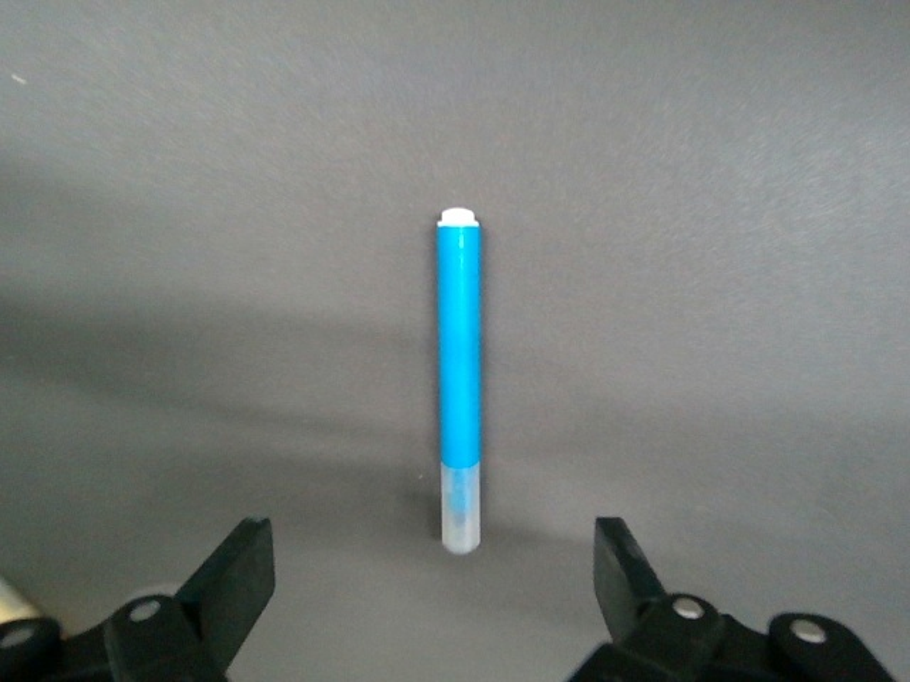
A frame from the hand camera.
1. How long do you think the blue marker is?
Approximately 13.7 cm
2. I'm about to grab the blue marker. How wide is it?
Approximately 1.5 cm
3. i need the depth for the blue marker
Approximately 20.1 cm
